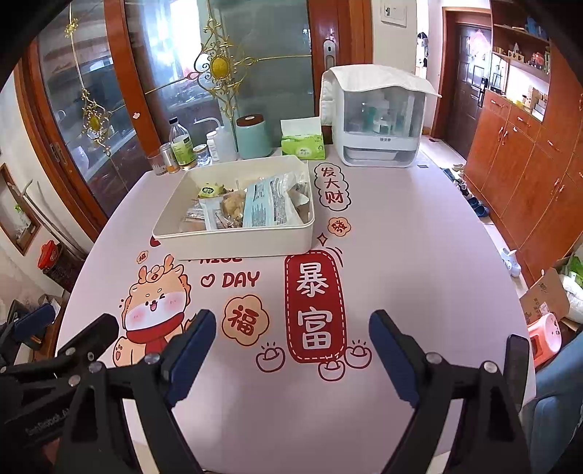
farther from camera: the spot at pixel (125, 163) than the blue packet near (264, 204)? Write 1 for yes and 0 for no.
1
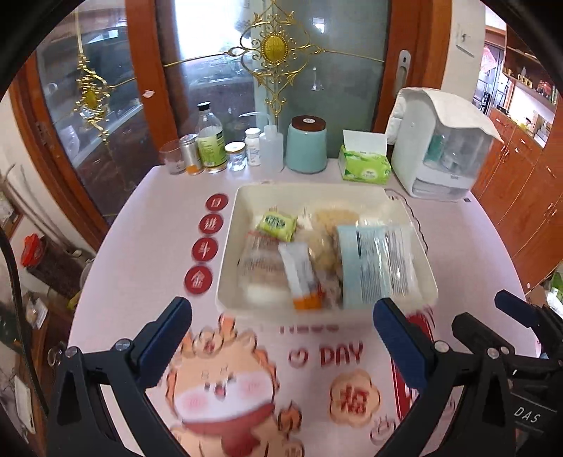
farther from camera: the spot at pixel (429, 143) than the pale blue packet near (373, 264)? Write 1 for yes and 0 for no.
1
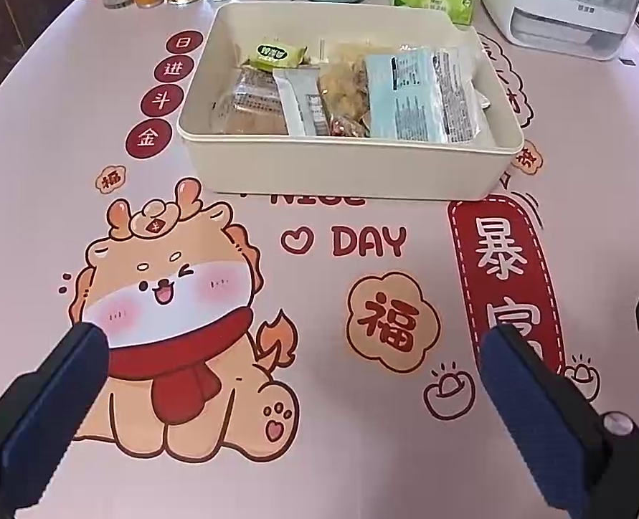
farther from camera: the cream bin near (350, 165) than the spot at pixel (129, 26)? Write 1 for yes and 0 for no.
0
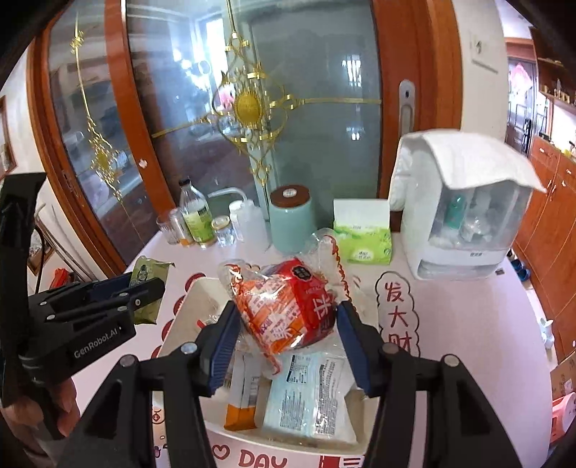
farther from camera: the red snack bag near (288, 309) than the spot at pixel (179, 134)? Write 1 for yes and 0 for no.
0
